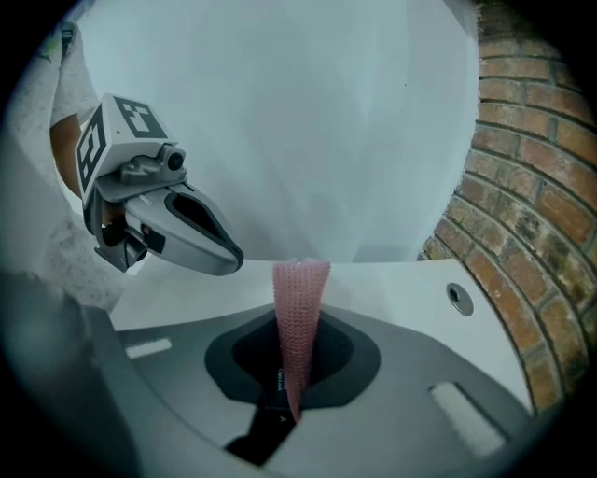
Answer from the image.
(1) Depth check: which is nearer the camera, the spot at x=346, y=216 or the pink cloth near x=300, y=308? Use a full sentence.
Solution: Of the spot at x=346, y=216 and the pink cloth near x=300, y=308, the lower depth value goes to the pink cloth near x=300, y=308.
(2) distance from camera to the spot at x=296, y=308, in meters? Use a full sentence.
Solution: The distance from the camera to the spot at x=296, y=308 is 0.069 meters.
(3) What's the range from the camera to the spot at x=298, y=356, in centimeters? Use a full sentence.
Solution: The spot at x=298, y=356 lies at roughly 7.9 centimeters from the camera.
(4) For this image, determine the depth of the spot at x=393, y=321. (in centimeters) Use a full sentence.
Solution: Relative to the camera, the spot at x=393, y=321 sits at a depth of 12.8 centimeters.
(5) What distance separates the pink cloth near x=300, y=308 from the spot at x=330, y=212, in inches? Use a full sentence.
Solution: The Euclidean distance from the pink cloth near x=300, y=308 to the spot at x=330, y=212 measures 12.7 inches.
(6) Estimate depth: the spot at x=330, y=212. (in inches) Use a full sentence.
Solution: From the viewpoint of this photo, the spot at x=330, y=212 is 14.4 inches away.
